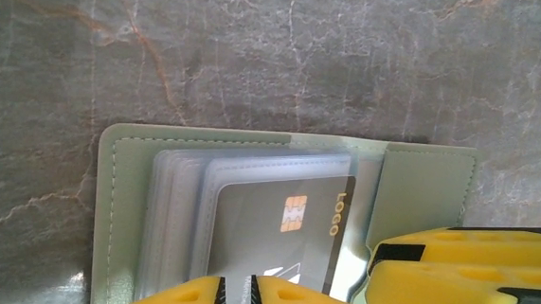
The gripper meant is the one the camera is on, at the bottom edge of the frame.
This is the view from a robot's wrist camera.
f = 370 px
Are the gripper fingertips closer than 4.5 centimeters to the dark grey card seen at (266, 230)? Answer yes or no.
yes

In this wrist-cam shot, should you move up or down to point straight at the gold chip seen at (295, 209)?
up

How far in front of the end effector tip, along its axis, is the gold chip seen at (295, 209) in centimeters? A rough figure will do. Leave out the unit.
2

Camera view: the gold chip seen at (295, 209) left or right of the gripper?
right

